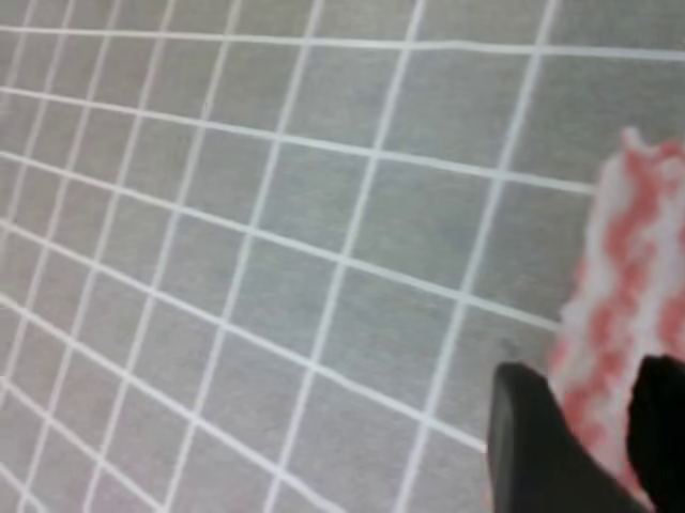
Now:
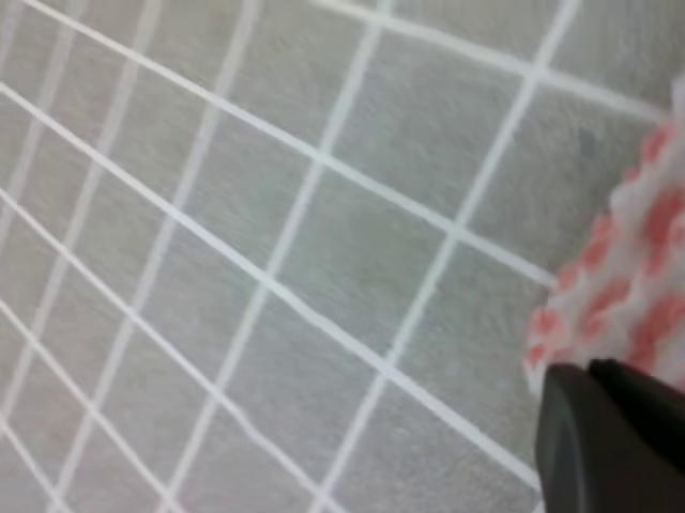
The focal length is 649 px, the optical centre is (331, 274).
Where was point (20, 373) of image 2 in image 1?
out of view
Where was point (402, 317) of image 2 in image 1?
[393, 497]
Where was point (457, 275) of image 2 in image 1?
[430, 457]
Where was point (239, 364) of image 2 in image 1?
out of view
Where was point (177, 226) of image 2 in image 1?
[196, 430]
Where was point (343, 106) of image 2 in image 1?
[321, 323]
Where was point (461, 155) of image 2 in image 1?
[418, 359]
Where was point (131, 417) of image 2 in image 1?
out of view
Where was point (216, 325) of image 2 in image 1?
out of view
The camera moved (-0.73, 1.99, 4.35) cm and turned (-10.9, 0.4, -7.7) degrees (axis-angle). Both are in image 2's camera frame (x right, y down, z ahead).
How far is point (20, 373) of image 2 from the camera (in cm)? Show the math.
Match in image 1: out of view, so can't triangulate
Depth ≈ 25.9 cm
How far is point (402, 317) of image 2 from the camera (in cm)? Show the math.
Match in image 1: (393, 497)
Lens distortion: small
Corrected for the turn = (393, 497) rotated by (10.9, -0.4, 7.7) degrees = (365, 372)
Disparity in y = 372 − 317 = 55 px
Pixels from centre = 372 − 274 = 98 px
Depth = (focal length × move down − pixels from centre × move ahead) ÷ disparity = (649 × 1.99 − 98 × 4.35) ÷ 55 = (1291.51 − 426.3) ÷ 55 = 865.21 ÷ 55 = 15.7 cm
